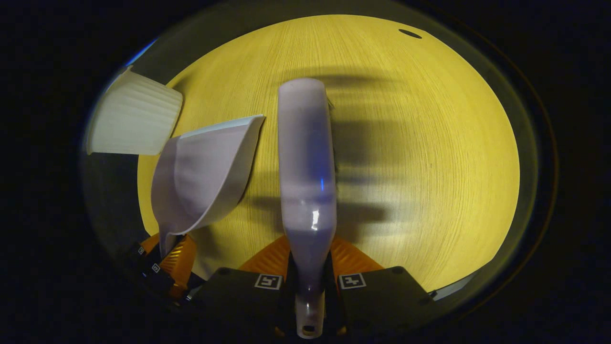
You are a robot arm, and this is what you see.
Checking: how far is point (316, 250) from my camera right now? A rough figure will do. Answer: 0.09 meters
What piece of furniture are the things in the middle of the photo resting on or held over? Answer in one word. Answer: Table
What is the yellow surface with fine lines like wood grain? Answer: A wooden tabletop
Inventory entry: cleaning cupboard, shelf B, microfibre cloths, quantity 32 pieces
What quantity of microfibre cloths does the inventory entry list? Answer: 32 pieces
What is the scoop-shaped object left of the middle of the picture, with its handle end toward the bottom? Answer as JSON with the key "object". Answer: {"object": "dustpan"}
